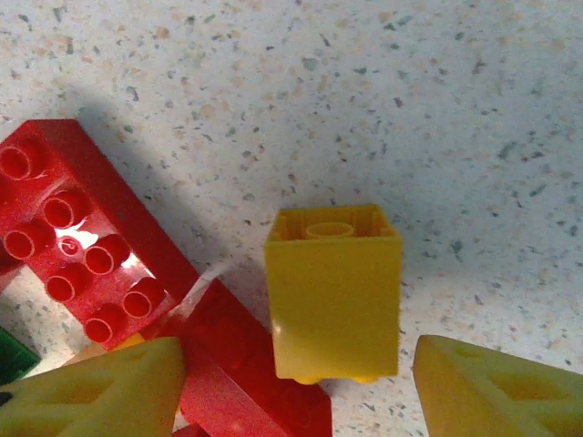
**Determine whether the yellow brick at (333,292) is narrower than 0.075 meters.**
Yes.

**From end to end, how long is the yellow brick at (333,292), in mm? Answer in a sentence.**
The longest visible dimension of the yellow brick at (333,292) is 48 millimeters.

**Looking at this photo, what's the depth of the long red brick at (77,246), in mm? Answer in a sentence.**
The z-distance from the camera to the long red brick at (77,246) is 100 millimeters.

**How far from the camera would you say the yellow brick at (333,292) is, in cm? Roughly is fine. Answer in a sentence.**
From the lens, the yellow brick at (333,292) is about 9 centimeters away.

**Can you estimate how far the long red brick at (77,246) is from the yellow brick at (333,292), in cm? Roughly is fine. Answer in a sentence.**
Going straight from the yellow brick at (333,292) to the long red brick at (77,246) covers 7 centimeters.

